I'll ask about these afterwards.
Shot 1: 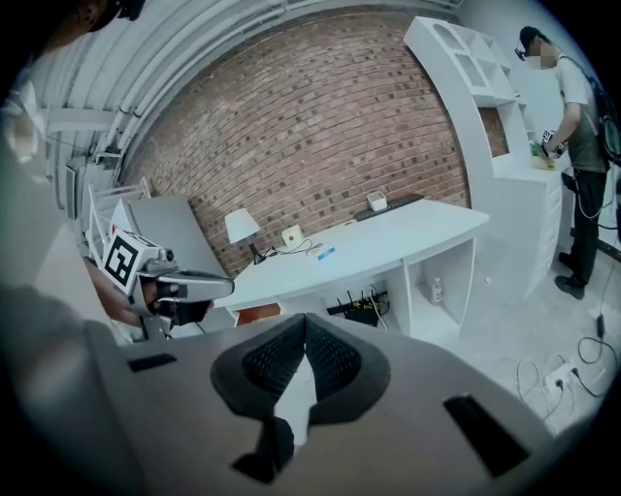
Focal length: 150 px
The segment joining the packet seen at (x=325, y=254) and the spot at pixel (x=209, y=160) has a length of 1164 millimetres.
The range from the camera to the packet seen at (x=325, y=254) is 609 millimetres.
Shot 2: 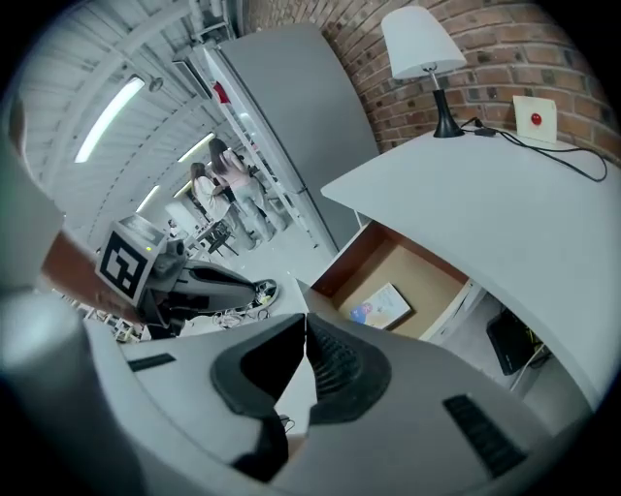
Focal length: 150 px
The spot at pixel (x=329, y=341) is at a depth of 68 millimetres.
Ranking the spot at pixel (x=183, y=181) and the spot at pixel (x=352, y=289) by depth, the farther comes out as the spot at pixel (x=183, y=181).
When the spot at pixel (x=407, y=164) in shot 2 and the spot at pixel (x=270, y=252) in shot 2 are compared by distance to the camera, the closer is the spot at pixel (x=407, y=164) in shot 2.
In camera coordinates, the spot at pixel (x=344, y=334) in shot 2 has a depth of 67 millimetres.
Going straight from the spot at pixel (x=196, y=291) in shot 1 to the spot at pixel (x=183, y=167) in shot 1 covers 1473 millimetres.
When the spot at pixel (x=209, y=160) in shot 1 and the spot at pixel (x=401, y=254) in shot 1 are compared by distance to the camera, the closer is the spot at pixel (x=401, y=254) in shot 1.
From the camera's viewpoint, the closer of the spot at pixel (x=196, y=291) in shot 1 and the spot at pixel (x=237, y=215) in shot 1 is the spot at pixel (x=196, y=291) in shot 1.
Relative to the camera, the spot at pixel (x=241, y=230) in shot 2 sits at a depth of 2306 millimetres.
